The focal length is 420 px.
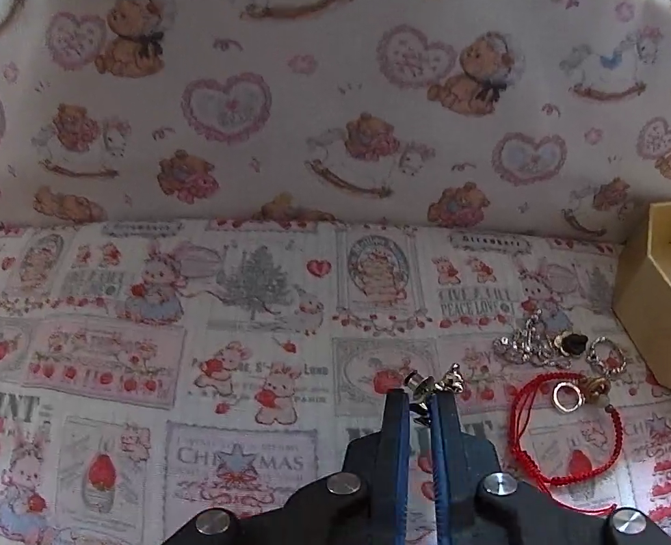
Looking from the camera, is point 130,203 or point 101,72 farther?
point 130,203

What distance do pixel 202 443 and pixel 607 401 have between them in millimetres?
162

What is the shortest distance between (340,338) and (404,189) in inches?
2.97

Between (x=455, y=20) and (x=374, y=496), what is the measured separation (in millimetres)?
147

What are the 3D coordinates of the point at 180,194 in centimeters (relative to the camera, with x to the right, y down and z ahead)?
(-7.4, -3.7, 18.8)

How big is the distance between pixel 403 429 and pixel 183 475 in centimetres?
8.0

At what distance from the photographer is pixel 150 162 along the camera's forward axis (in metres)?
0.17

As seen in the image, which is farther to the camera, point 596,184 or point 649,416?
point 596,184

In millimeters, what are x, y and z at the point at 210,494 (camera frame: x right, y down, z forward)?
(-44, 71, 121)

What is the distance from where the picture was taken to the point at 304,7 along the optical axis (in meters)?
0.12

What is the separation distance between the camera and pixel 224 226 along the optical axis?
196mm

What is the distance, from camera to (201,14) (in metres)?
0.12

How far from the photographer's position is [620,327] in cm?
17.4

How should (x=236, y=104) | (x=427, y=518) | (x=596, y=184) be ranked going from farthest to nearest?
(x=596, y=184), (x=236, y=104), (x=427, y=518)

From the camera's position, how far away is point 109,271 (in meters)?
0.17

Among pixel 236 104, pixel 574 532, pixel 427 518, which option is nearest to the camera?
pixel 574 532

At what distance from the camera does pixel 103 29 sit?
121 mm

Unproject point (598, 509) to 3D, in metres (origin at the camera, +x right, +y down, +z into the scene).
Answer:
(0.095, 0.090, 0.116)

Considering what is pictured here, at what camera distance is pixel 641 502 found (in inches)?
4.54

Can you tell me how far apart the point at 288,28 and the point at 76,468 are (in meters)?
0.17

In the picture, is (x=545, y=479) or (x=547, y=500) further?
(x=545, y=479)

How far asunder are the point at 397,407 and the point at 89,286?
0.15 m

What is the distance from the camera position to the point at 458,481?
75 mm
